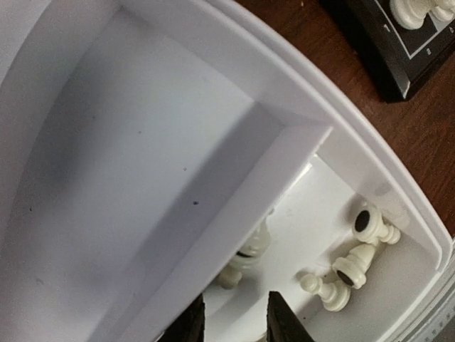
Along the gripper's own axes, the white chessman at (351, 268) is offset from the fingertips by 1.9 inches to the right, 0.6 inches up and 0.1 inches forward.
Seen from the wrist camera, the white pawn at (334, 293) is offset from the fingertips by 1.7 inches to the right.
